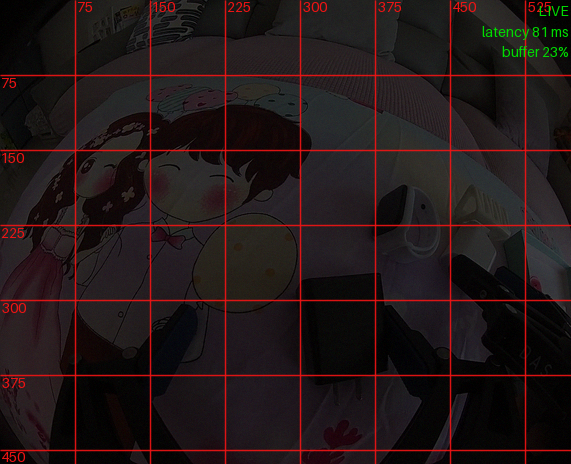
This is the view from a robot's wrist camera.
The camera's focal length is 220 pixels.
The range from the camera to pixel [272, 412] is 0.09 m.
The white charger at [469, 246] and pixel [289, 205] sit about 0.13 m from each other.
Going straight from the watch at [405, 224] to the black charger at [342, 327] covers 0.07 m.
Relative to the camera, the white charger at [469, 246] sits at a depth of 0.12 m.
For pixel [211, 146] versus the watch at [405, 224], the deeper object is pixel [211, 146].
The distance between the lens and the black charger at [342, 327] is 0.09 m.
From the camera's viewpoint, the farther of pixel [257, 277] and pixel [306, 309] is pixel [257, 277].
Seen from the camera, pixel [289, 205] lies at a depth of 0.14 m.
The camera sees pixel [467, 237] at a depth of 0.12 m.
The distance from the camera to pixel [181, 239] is 0.13 m.
